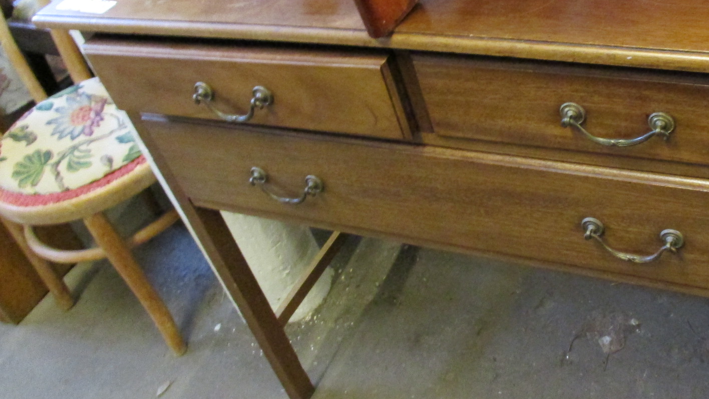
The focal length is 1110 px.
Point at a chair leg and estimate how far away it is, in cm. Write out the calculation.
Location: (135, 279)
Endpoints: (92, 215), (184, 353)
Size in pixels = sqrt((184 - 92)**2 + (353 - 215)**2) = 166 px
Real size ~ 29.5 cm
Distance from the camera = focal length * real size / size in pixels = 1110 * 29.5 / 166 = 197.3 cm
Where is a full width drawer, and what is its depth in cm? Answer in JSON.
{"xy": [529, 207], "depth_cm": 138.7}
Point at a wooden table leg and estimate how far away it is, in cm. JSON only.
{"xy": [237, 281], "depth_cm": 174.4}
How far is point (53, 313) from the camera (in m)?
2.236
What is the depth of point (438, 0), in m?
1.312
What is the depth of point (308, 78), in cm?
135.8
